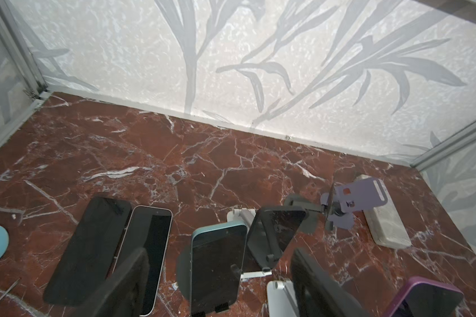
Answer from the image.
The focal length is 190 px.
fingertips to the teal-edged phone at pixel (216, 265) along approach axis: 0.091 m
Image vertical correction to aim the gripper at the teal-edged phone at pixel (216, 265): down
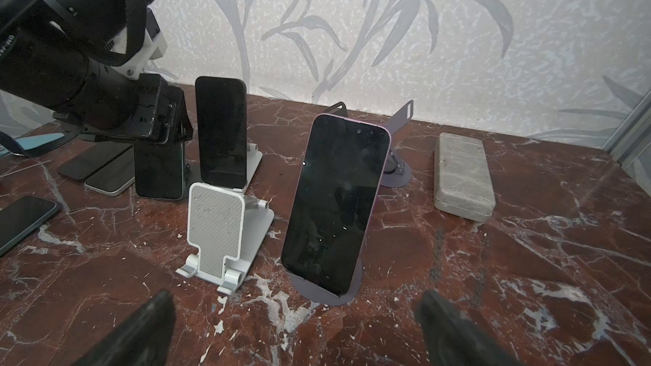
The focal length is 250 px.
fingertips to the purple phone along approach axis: 0.117 m
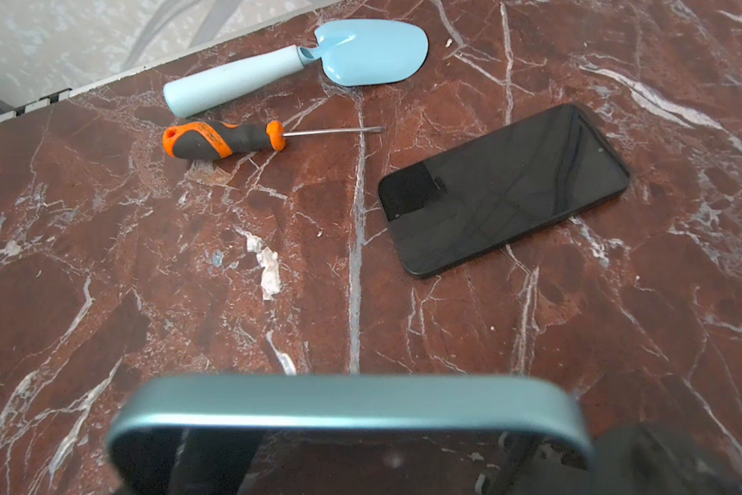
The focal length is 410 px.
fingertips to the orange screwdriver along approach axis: 0.205 m
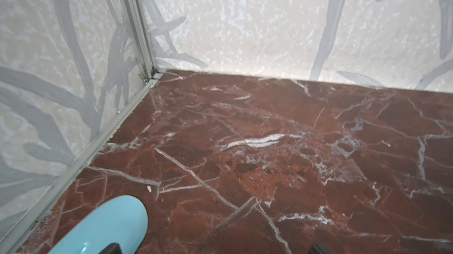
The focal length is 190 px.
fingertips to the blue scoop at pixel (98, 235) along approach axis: 0.059 m
